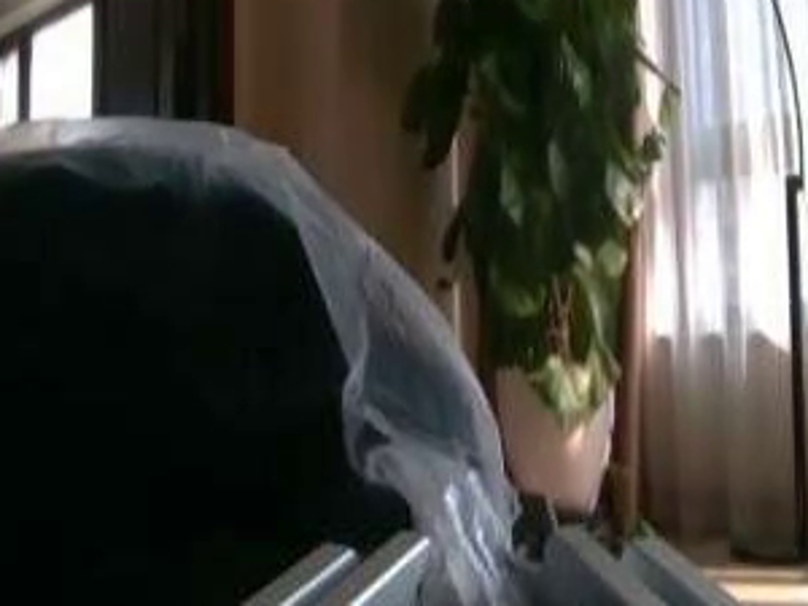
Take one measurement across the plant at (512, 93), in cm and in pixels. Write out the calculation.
True span ≈ 64.4 cm
Edge pixels: (406, 127), (640, 54)
Span in the image = √((640 − 406)² + (127 − 54)²) = 245 px
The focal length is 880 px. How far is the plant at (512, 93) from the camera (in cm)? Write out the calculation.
Depth = focal length × true span ÷ span in the image = 880 × 64.4 ÷ 245 = 231.3 cm
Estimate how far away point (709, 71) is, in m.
2.790
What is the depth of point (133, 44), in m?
2.936
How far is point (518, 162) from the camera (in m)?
2.241
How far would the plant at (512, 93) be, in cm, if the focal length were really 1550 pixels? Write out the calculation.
Depth = focal length × true span ÷ span in the image = 1550 × 64.4 ÷ 245 = 407.4 cm
